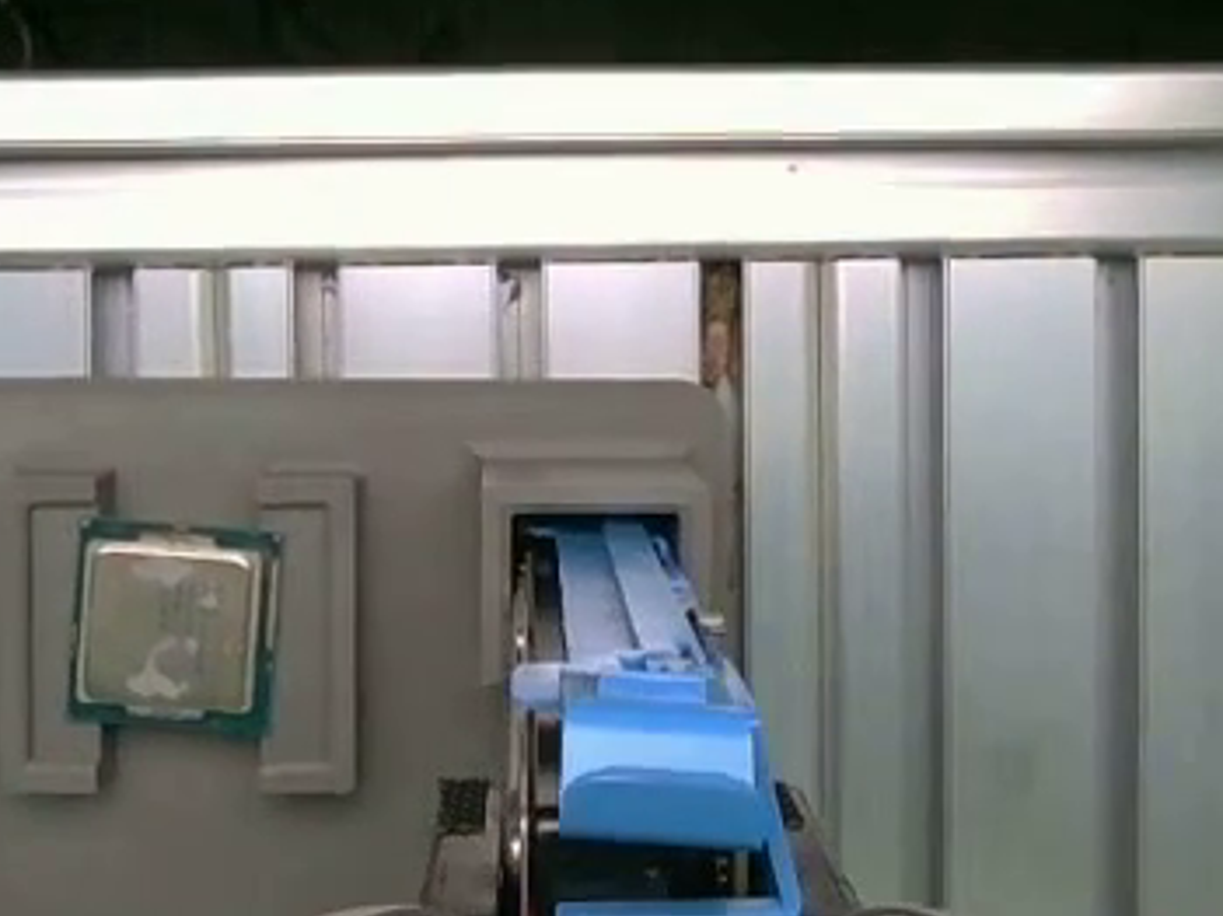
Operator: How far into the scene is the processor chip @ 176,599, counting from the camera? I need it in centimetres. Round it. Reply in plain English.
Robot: From the viewpoint of this photo, the processor chip @ 176,599 is 25 cm away.
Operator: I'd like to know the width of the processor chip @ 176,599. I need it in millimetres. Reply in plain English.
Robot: The estimated width of the processor chip @ 176,599 is 35 mm.
